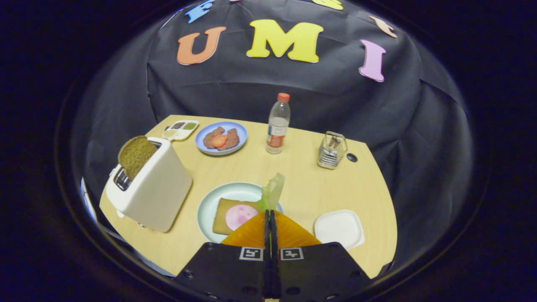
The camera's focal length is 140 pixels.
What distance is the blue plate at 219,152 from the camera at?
41.6 centimeters
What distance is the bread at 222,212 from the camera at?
25.8 centimeters
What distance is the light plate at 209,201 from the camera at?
28.9 centimeters
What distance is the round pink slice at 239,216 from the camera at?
25.5 centimeters
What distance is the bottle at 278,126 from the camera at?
39.4 centimeters
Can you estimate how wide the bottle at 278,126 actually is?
6.2 centimeters
